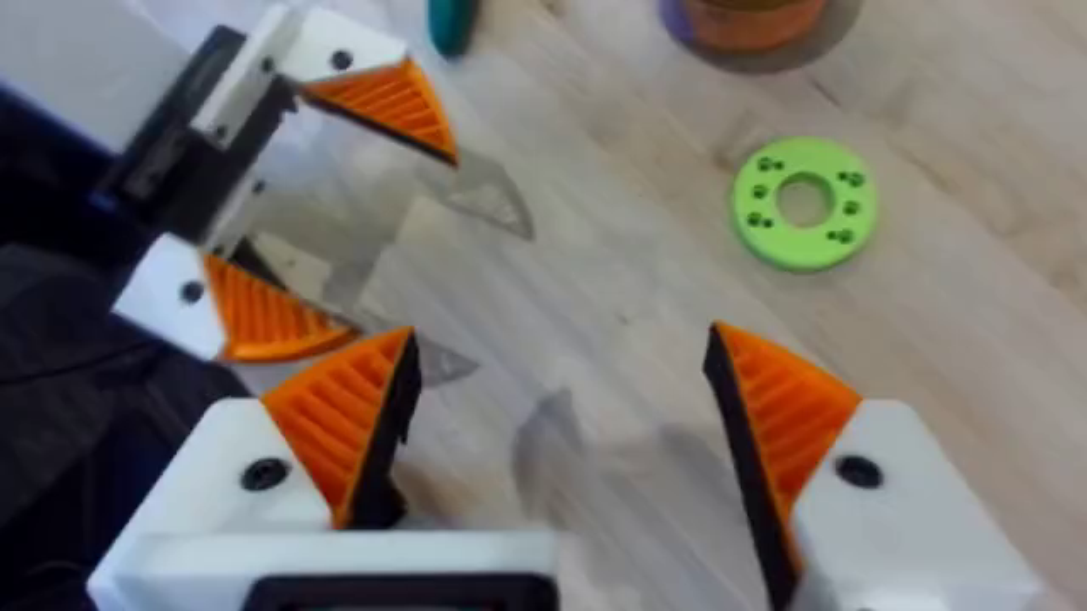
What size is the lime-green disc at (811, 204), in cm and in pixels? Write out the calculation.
True span ≈ 8.8 cm
Opposite edges: (732, 204), (877, 204)
Span in pixels = 877 - 732 = 145 px
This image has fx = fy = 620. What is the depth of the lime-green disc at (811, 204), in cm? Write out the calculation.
Distance = focal length × true span / span in pixels = 620 × 8.8 / 145 = 37.6 cm
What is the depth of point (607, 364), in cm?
42.4
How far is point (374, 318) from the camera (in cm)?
45.4
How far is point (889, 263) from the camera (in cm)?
40.3
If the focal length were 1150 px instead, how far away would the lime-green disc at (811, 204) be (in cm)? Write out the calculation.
Distance = focal length × true span / span in pixels = 1150 × 8.8 / 145 = 69.8 cm
